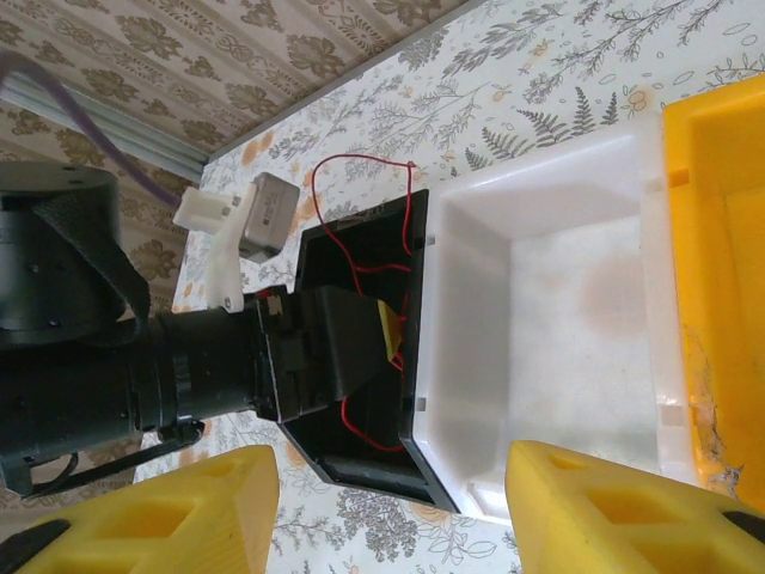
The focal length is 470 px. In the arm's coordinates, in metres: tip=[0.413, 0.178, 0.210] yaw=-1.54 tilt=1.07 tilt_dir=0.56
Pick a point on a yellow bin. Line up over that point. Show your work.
Yellow bin: pixel (716, 262)
Spot straight below the gripper: (663, 477)
Offset right in the image ≈ 0.051 m
Offset up in the image ≈ 0.078 m
Image right, in the arm's axes = (cos(yaw), sin(yaw)) = (cos(-1.54), sin(-1.54)) = (0.031, -1.000)
Image up, in the arm's axes = (-sin(yaw), cos(yaw)) = (1.000, 0.031)
Move = offset right × image right + offset up × image up = 0.051 × (0.031, -1.000) + 0.078 × (1.000, 0.031) = (0.080, -0.049) m
Target = tip + move = (0.413, 0.178) + (0.080, -0.049) = (0.493, 0.129) m
Distance to move = √(0.080² + (-0.049)²) = 0.094 m
Lined up before moving (within 0.02 m)? 0.094 ≥ 0.02, so no
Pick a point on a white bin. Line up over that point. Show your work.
White bin: pixel (538, 275)
Spot straight below the gripper: (663, 477)
Offset right in the image ≈ -0.043 m
Offset up in the image ≈ 0.120 m
Image right, in the arm's axes = (cos(yaw), sin(yaw)) = (cos(-1.54), sin(-1.54)) = (0.031, -1.000)
Image up, in the arm's axes = (-sin(yaw), cos(yaw)) = (1.000, 0.031)
Move = offset right × image right + offset up × image up = -0.043 × (0.031, -1.000) + 0.120 × (1.000, 0.031) = (0.119, 0.047) m
Target = tip + move = (0.413, 0.178) + (0.119, 0.047) = (0.532, 0.225) m
Distance to move = √(0.119² + 0.047²) = 0.128 m
Lined up before moving (within 0.02 m)? 0.128 ≥ 0.02, so no
